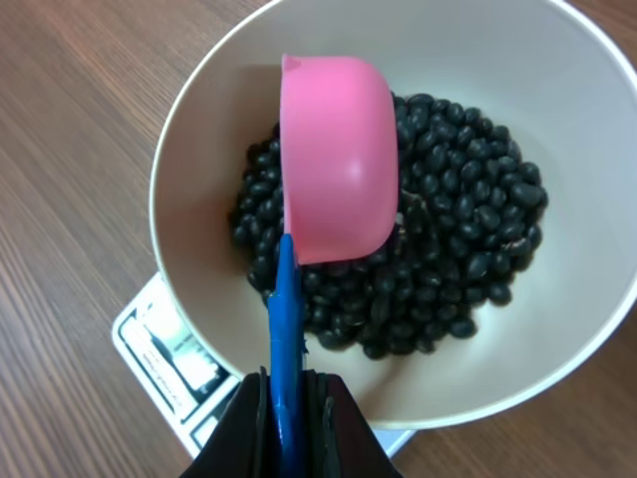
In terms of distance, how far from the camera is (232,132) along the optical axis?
0.19m

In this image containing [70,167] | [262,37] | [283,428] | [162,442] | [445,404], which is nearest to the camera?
[283,428]

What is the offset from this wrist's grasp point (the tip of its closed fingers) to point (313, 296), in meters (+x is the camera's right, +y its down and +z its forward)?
(0.003, -0.010, 0.090)

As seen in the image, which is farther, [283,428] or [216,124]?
[216,124]

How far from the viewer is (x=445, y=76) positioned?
19.6cm

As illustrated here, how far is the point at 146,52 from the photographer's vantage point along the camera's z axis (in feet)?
1.04

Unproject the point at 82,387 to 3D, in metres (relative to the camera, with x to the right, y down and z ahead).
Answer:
(-0.143, 0.090, 0.253)

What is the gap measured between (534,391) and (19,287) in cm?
30.8

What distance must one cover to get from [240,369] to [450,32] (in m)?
0.15

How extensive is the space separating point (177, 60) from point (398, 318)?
0.25 m

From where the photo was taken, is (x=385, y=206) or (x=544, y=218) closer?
(x=385, y=206)

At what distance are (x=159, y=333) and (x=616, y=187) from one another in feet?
0.71

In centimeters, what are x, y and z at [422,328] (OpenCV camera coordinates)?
(4.3, 3.7, 18.2)

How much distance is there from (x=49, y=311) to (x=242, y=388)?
24.9cm

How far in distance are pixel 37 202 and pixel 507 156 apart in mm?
304

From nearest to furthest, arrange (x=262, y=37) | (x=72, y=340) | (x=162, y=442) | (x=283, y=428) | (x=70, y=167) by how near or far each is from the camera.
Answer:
(x=283, y=428) → (x=262, y=37) → (x=162, y=442) → (x=72, y=340) → (x=70, y=167)

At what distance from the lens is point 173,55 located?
0.31m

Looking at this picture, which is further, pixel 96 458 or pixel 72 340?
pixel 72 340

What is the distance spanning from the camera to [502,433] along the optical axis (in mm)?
207

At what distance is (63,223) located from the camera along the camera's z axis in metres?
0.29

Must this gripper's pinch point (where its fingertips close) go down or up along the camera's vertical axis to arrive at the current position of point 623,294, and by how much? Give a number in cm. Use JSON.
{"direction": "up", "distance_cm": 1.9}

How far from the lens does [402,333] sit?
0.18 m

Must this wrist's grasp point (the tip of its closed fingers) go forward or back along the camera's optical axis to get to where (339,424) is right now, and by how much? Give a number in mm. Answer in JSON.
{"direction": "back", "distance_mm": 25}

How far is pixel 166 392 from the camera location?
8.86 inches

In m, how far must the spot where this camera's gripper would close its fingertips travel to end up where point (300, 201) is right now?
0.06

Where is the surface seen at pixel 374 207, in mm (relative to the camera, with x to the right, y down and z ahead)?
(17, -9, 130)

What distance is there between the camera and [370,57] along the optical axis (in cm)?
19.9
